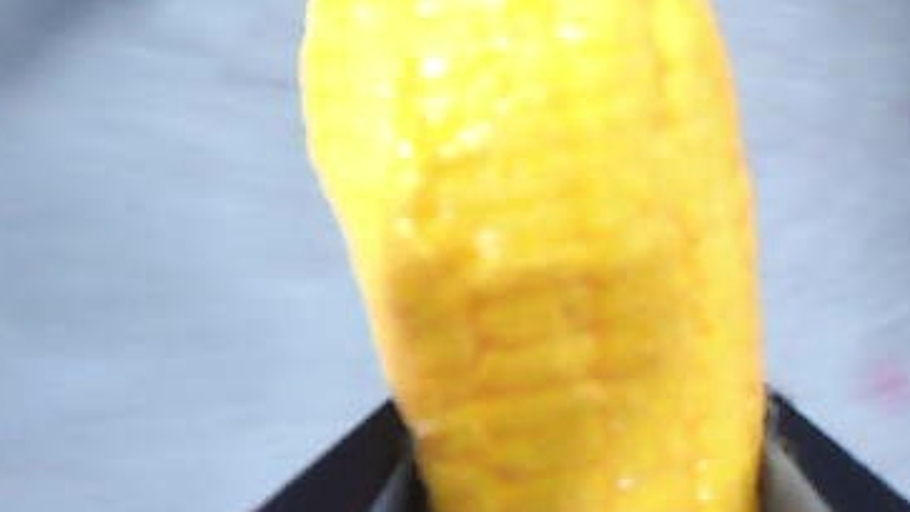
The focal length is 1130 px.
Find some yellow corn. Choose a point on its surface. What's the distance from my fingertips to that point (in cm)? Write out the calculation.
Where the fingertips would meet: at (605, 412), depth ≈ 13.4 cm
Yellow corn: at (522, 104), depth ≈ 9.9 cm
Forward = object depth − fingertip depth = 9.9 − 13.4 = -3.5 cm
Right of the fingertips ≈ -0.7 cm
Down from the fingertips ≈ -3.4 cm
Straight-line distance = √(forward² + right² + down²) = √((-3.5)² + (-0.7)² + (-3.4)²) = 4.9 cm
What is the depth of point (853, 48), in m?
0.251
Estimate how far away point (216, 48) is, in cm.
26.6
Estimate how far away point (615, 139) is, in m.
0.101
